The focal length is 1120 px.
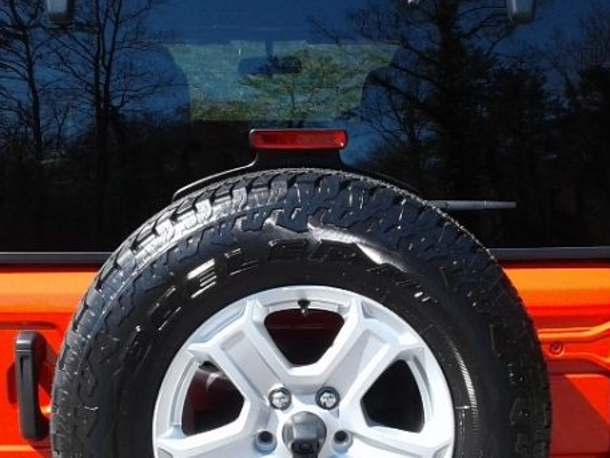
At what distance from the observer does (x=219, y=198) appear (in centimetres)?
212

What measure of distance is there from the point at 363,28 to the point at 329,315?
643 mm

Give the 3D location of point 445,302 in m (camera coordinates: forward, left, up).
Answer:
(2.09, -0.26, -0.14)

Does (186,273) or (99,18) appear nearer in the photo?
(186,273)

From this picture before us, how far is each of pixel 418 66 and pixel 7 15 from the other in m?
0.89

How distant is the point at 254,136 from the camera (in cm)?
241

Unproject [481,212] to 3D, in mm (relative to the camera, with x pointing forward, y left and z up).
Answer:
(2485, -388, 34)

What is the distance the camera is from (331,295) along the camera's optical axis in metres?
2.12

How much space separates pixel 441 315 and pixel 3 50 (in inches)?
43.1

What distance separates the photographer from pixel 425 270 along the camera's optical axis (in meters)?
2.09

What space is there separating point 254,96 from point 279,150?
19 centimetres

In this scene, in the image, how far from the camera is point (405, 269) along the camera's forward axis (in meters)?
2.09

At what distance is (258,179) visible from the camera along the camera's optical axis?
2.15m

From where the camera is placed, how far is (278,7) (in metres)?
2.49

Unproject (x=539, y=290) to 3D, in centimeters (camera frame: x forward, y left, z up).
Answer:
(242, -51, -13)

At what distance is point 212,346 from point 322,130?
23.3 inches

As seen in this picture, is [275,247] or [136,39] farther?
[136,39]

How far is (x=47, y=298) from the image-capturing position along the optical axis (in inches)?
92.3

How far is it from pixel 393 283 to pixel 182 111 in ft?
2.14

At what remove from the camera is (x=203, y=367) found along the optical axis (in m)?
2.30
